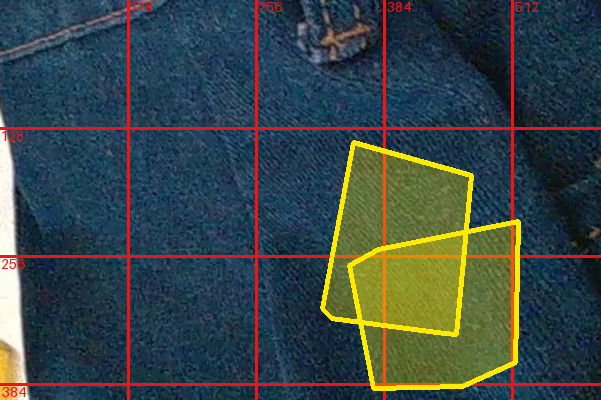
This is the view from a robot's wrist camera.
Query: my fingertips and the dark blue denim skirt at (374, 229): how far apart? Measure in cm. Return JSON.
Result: {"value_cm": 4.7}
